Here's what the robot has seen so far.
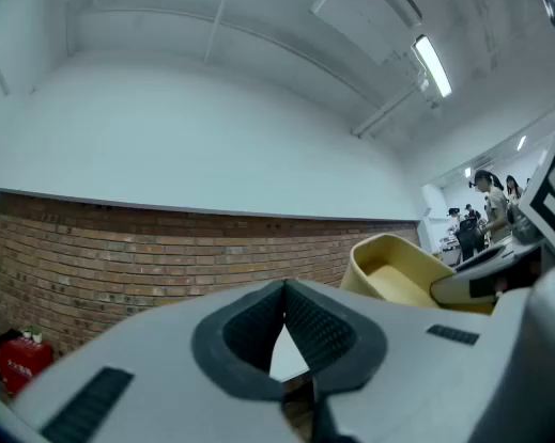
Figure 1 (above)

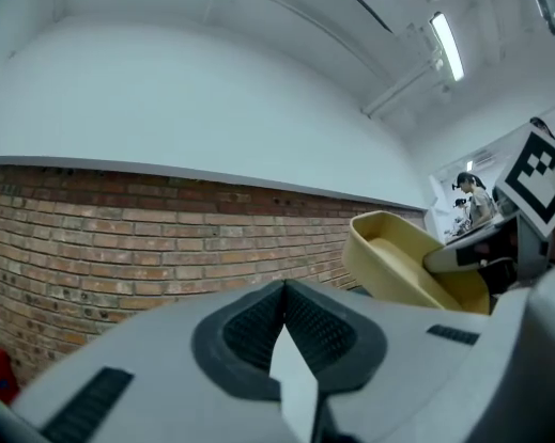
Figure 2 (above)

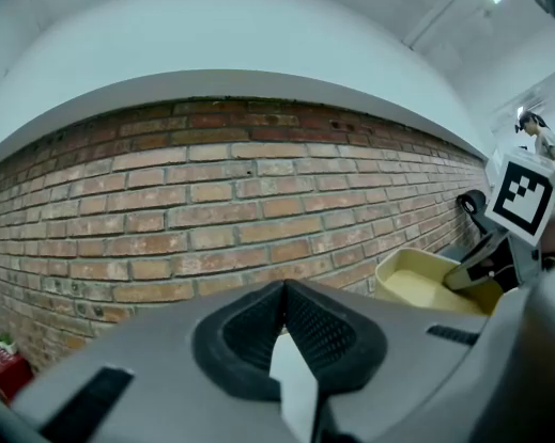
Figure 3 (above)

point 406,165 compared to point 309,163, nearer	Point 309,163.
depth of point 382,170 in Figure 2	147.3 centimetres.
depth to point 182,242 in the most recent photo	36.0 centimetres.
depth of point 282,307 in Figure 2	10.9 centimetres.
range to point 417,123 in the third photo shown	56.5 centimetres.
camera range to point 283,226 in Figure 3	42.4 centimetres.
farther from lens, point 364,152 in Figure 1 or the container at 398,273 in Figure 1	Point 364,152 in Figure 1.
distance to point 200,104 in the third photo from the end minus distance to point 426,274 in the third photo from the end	84.7 centimetres.
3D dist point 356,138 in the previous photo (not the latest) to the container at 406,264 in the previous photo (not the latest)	156.6 centimetres.
